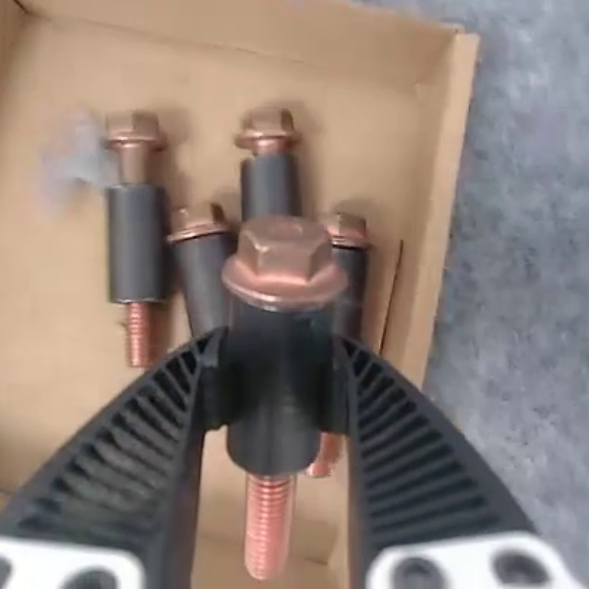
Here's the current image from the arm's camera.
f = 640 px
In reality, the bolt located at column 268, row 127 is 0.8 in wide.
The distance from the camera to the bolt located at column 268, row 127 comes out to 8.7 in.
